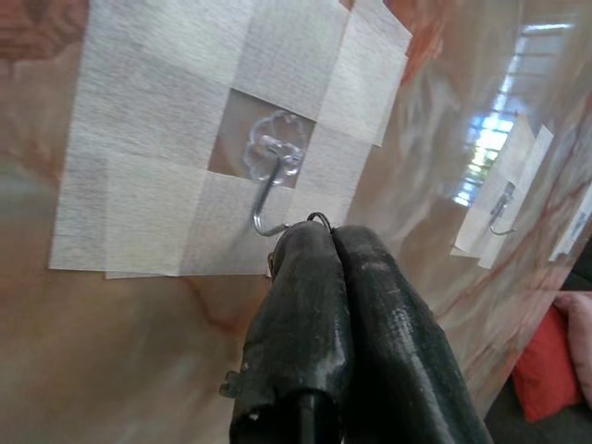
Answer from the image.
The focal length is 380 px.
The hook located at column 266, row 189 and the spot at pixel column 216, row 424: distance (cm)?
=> 10.9 cm
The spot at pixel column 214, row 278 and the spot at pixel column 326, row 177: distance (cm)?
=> 5.5 cm
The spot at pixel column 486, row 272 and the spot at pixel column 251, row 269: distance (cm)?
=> 25.5 cm
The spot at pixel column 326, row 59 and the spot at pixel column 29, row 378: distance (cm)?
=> 12.6 cm
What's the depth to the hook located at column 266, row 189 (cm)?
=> 12.5 cm
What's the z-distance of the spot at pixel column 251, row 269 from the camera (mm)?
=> 135 mm
